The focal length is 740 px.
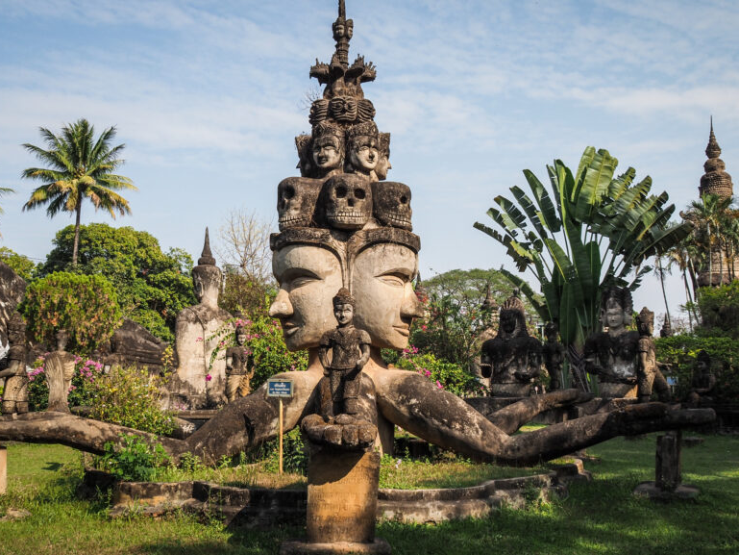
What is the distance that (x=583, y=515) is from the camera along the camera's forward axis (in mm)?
6645

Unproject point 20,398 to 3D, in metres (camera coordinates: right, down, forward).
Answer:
(-5.49, 1.91, 11.78)

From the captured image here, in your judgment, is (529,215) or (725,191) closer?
(529,215)

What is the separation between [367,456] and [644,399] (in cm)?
633

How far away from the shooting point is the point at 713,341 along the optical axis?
19360 mm

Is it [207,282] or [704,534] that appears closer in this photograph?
[704,534]

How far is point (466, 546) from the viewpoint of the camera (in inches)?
212

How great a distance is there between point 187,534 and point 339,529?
165cm

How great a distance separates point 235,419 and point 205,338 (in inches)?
321

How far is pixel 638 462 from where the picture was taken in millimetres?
11098

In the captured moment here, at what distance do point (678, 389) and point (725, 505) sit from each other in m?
12.8

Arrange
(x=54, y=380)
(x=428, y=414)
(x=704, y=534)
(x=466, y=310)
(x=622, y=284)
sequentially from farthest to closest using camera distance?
(x=466, y=310) > (x=622, y=284) > (x=54, y=380) > (x=428, y=414) > (x=704, y=534)

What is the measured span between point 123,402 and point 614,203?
46.4ft

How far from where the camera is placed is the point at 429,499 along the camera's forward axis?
20.0 ft

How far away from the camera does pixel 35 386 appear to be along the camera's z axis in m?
14.9

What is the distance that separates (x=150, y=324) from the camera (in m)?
34.3

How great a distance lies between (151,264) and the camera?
3852cm

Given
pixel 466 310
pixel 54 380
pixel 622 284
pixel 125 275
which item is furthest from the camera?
pixel 125 275

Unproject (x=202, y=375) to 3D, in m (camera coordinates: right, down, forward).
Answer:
(-3.49, 2.05, 15.55)

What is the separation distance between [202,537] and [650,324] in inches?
331

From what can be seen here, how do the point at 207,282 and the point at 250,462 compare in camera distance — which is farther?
the point at 207,282

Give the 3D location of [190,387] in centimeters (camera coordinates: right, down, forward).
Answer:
(-370, 227, 1542)

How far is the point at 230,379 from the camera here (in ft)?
48.6
